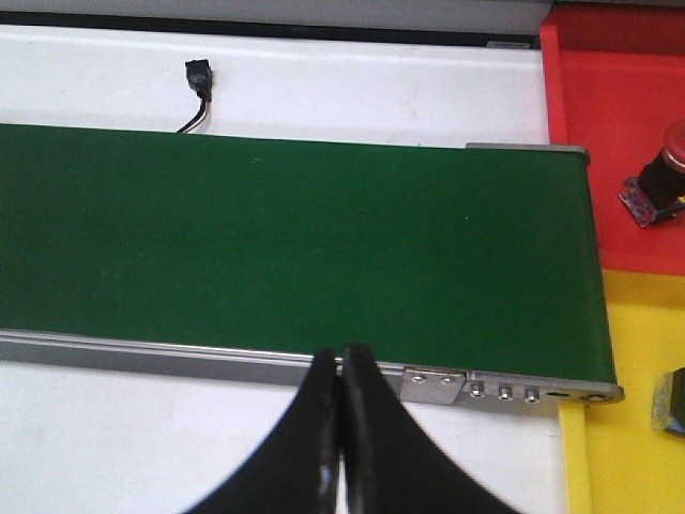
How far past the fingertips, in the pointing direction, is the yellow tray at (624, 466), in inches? Roughly 6.0 in.
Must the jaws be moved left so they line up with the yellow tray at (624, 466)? No.
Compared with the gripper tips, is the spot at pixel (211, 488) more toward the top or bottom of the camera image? The spot at pixel (211, 488) is closer to the bottom edge than the gripper tips.
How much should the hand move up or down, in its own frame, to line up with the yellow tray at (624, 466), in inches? Estimate: 6.4 in down.
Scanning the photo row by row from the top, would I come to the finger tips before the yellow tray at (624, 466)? Yes.
